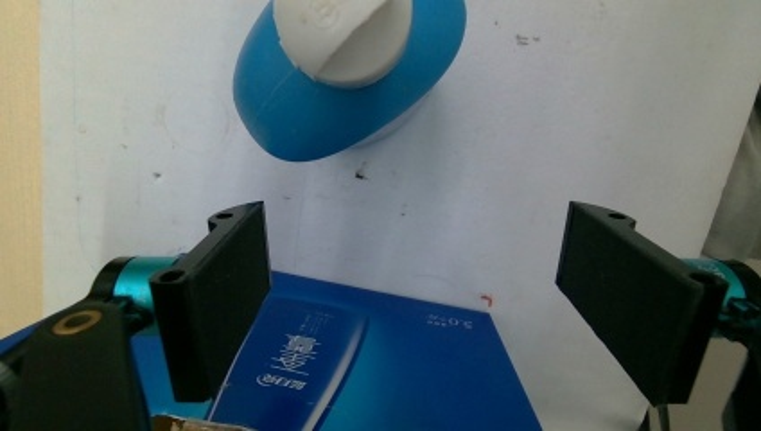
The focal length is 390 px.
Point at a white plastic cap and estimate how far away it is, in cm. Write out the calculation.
Position in the image: (345, 36)
Edge pixels: (280, 43), (404, 43)
Apparent span = 404 − 280 = 124 px
Actual span ≈ 3.0 cm
Distance from the camera = focal length × actual span ÷ apparent span = 390 × 3.0 ÷ 124 = 9.4 cm
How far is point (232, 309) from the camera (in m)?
0.09
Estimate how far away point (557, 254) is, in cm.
29.1
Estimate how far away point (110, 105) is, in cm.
28.6
